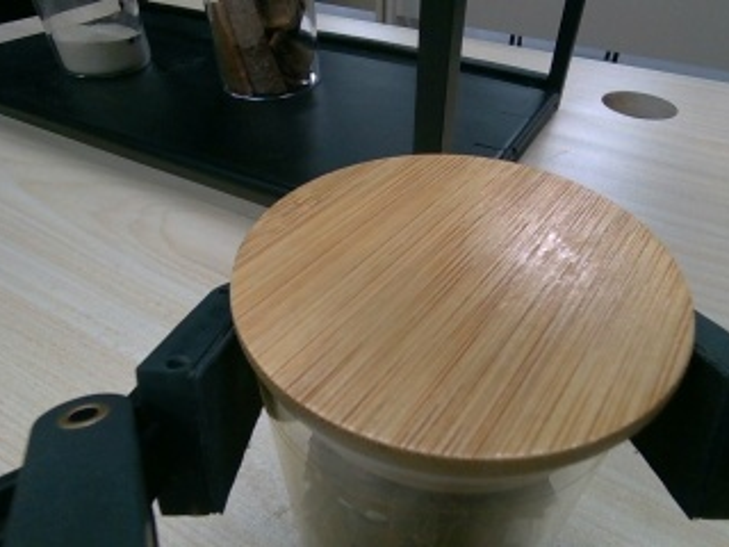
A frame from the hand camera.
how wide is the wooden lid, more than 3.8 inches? nope
